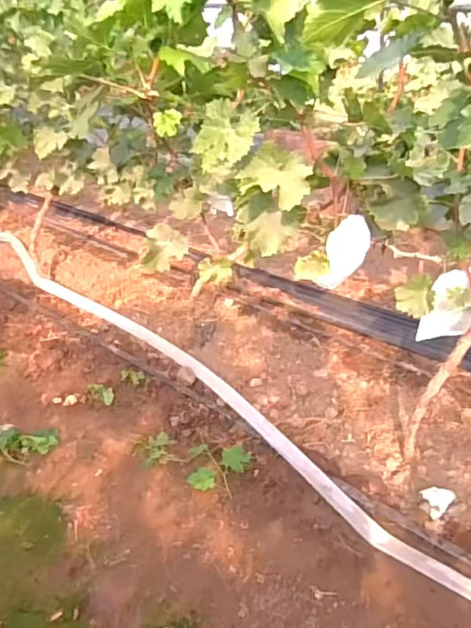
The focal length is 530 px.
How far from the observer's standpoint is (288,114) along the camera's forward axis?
1361 millimetres

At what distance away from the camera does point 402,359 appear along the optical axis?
97.42 inches

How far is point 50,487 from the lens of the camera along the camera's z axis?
1.929 m

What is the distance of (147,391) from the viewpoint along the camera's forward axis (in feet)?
7.458

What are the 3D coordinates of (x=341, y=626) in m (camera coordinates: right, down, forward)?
(0.300, 0.886, 1.502)

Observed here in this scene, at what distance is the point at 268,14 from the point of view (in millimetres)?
1048

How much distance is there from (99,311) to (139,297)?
242 millimetres

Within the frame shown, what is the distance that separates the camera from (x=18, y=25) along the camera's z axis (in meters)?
1.642

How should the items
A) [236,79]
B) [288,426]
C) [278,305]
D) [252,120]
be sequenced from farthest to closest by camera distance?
[278,305] → [288,426] → [236,79] → [252,120]

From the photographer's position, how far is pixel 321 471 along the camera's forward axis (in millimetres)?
1885

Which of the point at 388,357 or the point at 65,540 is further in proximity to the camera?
the point at 388,357

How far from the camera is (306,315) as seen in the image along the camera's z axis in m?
2.800

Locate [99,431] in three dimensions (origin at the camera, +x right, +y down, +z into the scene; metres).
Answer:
(-0.544, 0.471, 2.124)

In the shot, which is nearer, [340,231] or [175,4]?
[175,4]

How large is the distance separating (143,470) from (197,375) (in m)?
0.502

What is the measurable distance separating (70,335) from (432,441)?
5.667 ft

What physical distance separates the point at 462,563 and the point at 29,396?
1791 mm

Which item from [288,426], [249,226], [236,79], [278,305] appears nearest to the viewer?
[236,79]

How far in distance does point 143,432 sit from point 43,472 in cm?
39.3

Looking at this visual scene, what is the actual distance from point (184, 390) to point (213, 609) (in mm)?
905

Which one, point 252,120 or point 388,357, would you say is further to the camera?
point 388,357

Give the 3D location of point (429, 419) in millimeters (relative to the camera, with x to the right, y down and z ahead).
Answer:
(780, 425, 2139)

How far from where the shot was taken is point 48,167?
107.06 inches
